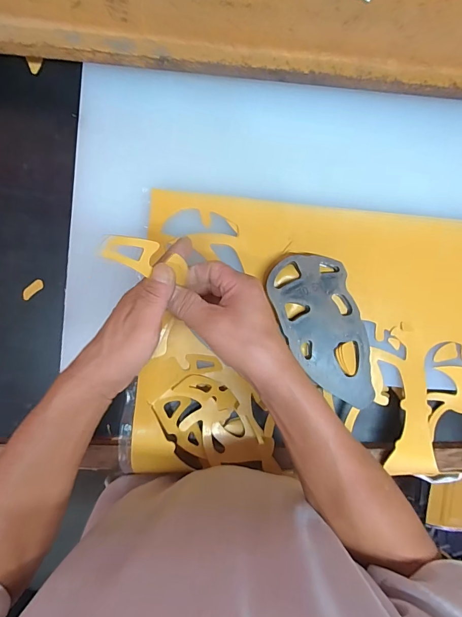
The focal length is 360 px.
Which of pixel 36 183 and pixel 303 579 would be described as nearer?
pixel 303 579

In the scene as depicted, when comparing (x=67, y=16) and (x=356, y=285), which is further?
(x=356, y=285)

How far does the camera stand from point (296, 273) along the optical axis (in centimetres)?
49.5

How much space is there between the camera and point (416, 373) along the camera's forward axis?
51.9 cm

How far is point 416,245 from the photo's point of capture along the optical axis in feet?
1.81

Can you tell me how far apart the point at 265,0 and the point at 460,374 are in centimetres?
55.5

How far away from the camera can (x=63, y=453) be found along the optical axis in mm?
309

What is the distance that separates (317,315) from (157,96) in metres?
0.44

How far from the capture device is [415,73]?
481 mm

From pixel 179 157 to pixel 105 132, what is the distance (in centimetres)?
14.1

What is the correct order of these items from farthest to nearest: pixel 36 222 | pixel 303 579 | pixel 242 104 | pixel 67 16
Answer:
pixel 242 104 → pixel 36 222 → pixel 67 16 → pixel 303 579

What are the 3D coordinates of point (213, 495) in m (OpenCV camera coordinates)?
(-0.018, 0.202, 0.384)

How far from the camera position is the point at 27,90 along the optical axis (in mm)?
516

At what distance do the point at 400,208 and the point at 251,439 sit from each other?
53.0 centimetres

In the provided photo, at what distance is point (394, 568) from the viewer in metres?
0.30

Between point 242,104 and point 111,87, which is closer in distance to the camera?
point 111,87

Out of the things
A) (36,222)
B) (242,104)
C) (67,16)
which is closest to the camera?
(67,16)

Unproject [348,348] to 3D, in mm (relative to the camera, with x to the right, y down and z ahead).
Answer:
(163, 56, 497)

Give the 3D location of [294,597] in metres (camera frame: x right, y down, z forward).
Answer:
(0.043, 0.198, 0.244)

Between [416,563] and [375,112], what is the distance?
2.309 ft

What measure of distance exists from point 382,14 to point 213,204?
289mm

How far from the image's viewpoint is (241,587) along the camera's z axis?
253 mm

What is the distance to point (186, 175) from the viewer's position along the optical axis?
65.7cm
